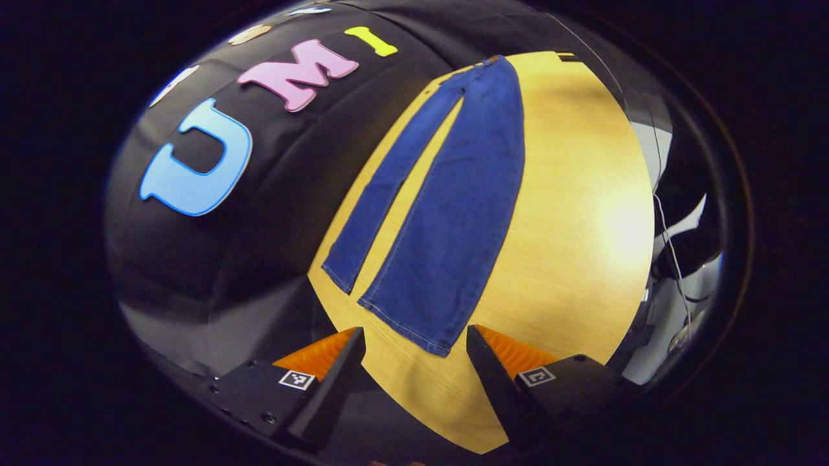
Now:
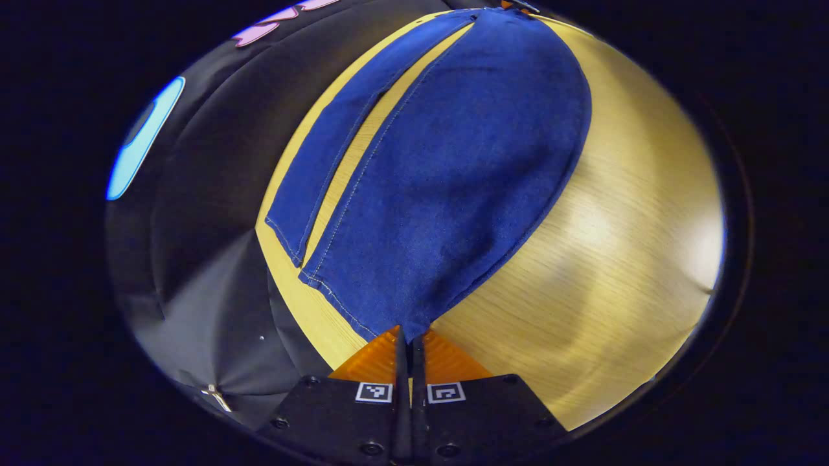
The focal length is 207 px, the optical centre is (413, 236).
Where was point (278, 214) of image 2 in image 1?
[333, 262]
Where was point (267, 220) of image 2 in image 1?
[322, 266]
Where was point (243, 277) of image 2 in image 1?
[291, 309]
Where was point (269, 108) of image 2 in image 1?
[322, 178]
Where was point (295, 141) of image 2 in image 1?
[343, 208]
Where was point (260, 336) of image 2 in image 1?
hidden
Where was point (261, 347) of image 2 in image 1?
hidden
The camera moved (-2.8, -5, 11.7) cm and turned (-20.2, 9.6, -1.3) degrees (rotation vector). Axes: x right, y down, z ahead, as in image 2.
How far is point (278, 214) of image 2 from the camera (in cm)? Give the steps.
In image 1: (333, 262)
Lens distortion: too large to triangulate
Depth by eye ≈ 33.0 cm
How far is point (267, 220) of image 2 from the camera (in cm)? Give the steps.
In image 1: (322, 266)
Lens distortion: too large to triangulate
Depth by eye ≈ 36.2 cm
